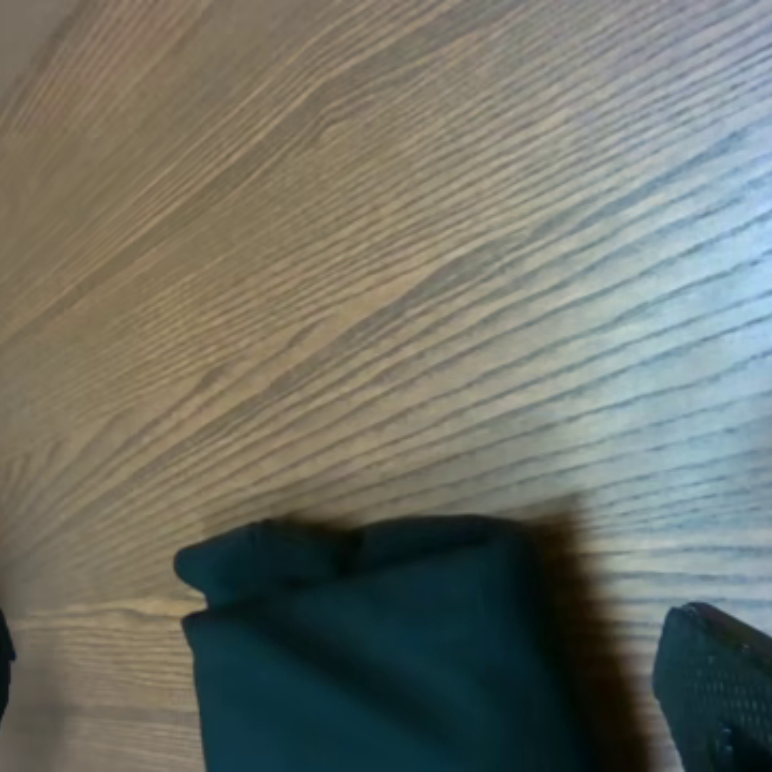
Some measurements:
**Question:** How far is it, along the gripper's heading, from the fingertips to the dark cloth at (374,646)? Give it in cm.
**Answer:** 13.0 cm

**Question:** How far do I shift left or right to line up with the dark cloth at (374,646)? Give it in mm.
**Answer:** Right 15 mm

